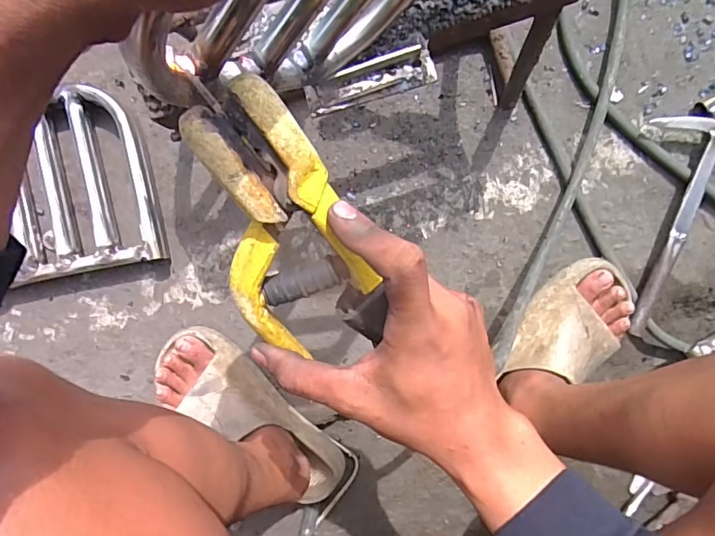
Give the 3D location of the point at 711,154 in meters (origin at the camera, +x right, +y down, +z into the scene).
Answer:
(0.443, -0.142, 0.596)

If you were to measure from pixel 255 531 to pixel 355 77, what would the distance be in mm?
661

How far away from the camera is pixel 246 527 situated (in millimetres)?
712

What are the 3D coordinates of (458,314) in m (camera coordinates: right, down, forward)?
(0.055, 0.025, 0.258)

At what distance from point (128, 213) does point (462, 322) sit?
1.811 feet

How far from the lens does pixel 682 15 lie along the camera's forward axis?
62.9 cm

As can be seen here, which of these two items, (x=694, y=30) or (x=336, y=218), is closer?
(x=336, y=218)

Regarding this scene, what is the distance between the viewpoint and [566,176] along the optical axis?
0.625 meters

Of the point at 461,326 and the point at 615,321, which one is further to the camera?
the point at 615,321

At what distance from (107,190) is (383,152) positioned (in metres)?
0.373

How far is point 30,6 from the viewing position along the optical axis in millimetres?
111

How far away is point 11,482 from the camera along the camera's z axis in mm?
183

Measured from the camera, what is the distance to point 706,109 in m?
0.612

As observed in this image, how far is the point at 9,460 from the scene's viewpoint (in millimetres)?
185

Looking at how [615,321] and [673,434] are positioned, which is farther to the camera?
[615,321]

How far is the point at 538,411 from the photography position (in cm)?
53.6

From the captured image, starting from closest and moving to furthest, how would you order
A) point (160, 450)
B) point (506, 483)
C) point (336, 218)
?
point (336, 218)
point (506, 483)
point (160, 450)

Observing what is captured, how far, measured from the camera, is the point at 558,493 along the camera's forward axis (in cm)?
25.1

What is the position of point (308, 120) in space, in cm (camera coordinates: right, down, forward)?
(-6.5, -19.8, 64.2)

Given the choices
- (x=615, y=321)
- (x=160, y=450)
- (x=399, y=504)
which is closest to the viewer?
(x=160, y=450)

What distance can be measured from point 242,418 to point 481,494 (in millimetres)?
380

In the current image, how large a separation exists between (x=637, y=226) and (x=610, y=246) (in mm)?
46

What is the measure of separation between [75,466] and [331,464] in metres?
0.484
